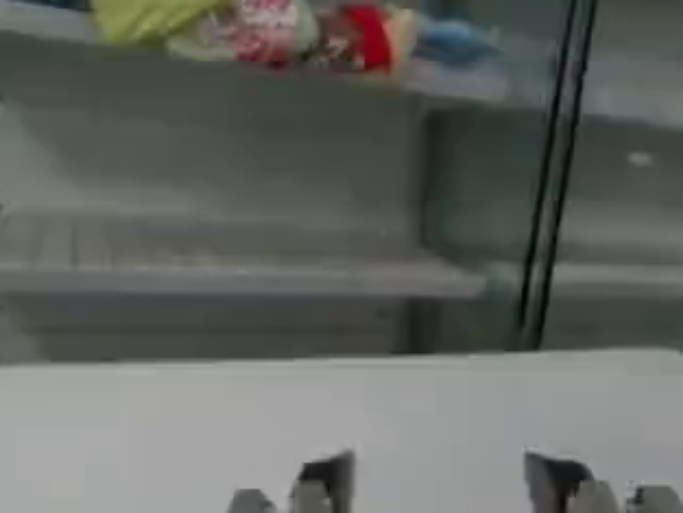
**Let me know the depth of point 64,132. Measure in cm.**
139.8

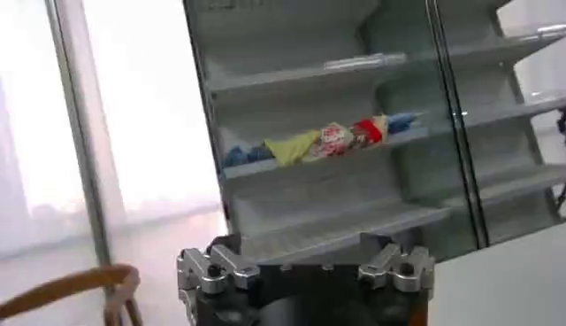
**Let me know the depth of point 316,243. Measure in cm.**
114.6

